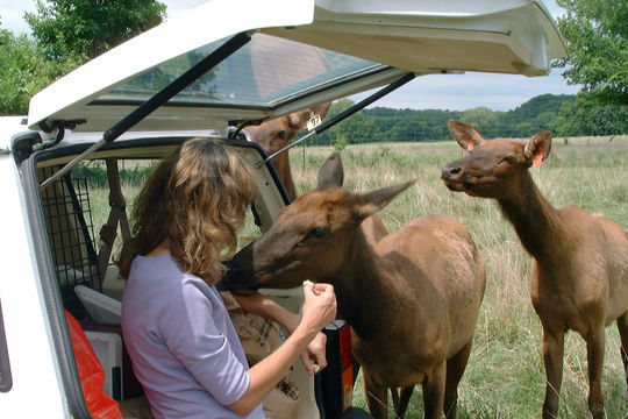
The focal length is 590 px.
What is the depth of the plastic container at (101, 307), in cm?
252.1
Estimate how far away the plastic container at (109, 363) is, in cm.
224.6
